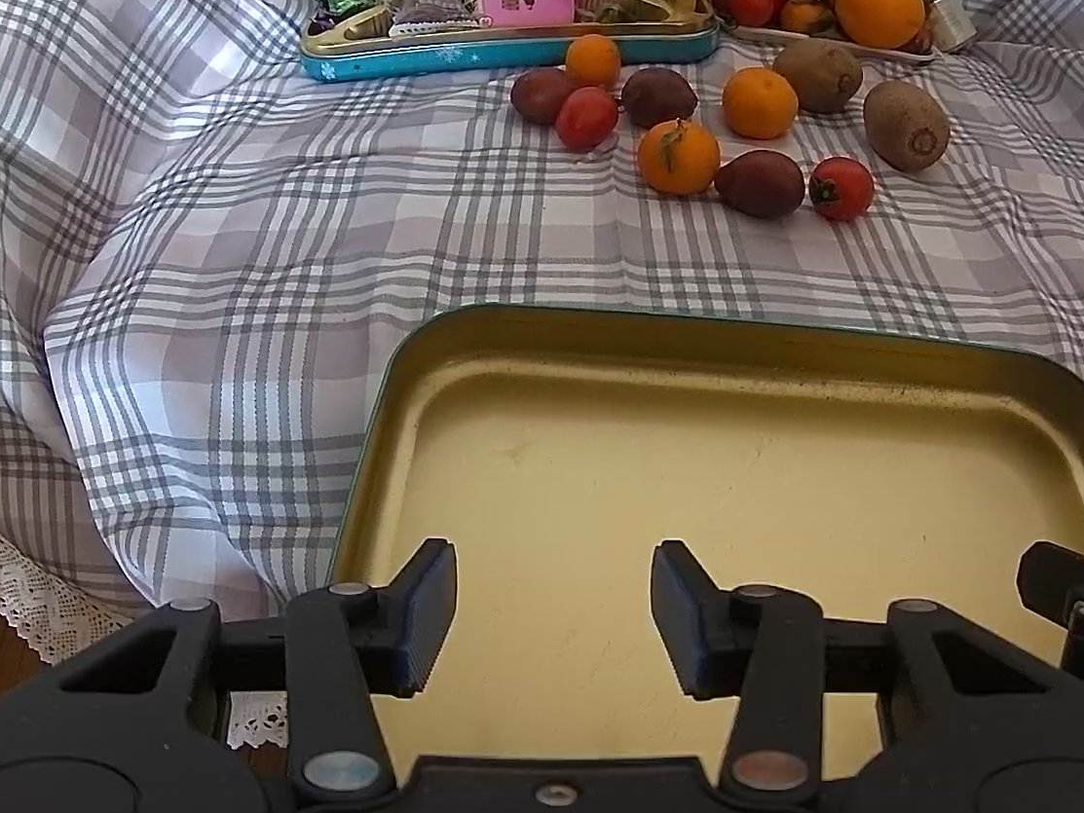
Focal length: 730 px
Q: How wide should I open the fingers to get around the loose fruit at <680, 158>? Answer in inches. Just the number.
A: 1.7
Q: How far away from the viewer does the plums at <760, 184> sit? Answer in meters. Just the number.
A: 0.333
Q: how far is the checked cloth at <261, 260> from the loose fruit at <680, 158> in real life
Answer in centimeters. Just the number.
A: 21.2
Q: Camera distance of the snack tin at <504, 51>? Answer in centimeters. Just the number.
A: 44.9
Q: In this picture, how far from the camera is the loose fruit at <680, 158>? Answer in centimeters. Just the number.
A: 34.1
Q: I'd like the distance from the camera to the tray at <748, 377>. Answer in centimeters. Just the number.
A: 29.4
